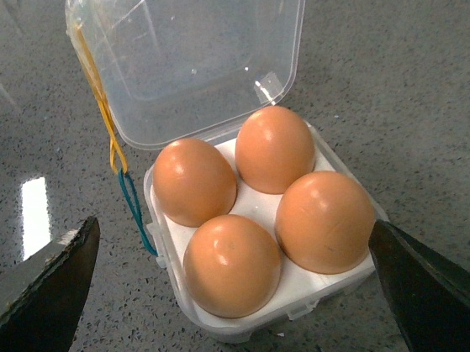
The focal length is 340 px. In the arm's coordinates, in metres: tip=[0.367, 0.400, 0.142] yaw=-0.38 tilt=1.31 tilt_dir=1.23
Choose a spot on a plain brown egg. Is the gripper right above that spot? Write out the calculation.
Plain brown egg: at (231, 264)
Where the gripper would land: (237, 285)
Gap right in the picture ≈ -0.002 m
Gap up in the picture ≈ 0.007 m
Picture right, in the arm's axes = (cos(yaw), sin(yaw)) = (cos(-0.38), sin(-0.38)) = (0.929, -0.371)
Picture up, in the arm's axes = (-sin(yaw), cos(yaw)) = (0.371, 0.929)
Move = gap right × picture right + gap up × picture up = -0.002 × (0.929, -0.371) + 0.007 × (0.371, 0.929) = (0.001, 0.007) m
Target = tip + move = (0.367, 0.400) + (0.001, 0.007) = (0.368, 0.407) m
Distance to move = √(0.001² + 0.007²) = 0.007 m
Lined up (within 0.02 m)? 0.007 < 0.02, so yes
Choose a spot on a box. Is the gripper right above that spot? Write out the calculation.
Box: at (328, 289)
Where the gripper would land: (237, 285)
Gap right in the picture ≈ 0.038 m
Gap up in the picture ≈ 0.004 m
Picture right, in the arm's axes = (cos(yaw), sin(yaw)) = (cos(-0.38), sin(-0.38)) = (0.929, -0.371)
Picture up, in the arm's axes = (-sin(yaw), cos(yaw)) = (0.371, 0.929)
Move = gap right × picture right + gap up × picture up = 0.038 × (0.929, -0.371) + 0.004 × (0.371, 0.929) = (0.037, -0.010) m
Target = tip + move = (0.367, 0.400) + (0.037, -0.010) = (0.404, 0.390) m
Distance to move = √(0.037² + (-0.010)²) = 0.038 m
Lined up (within 0.02 m)? 0.038 ≥ 0.02, so no
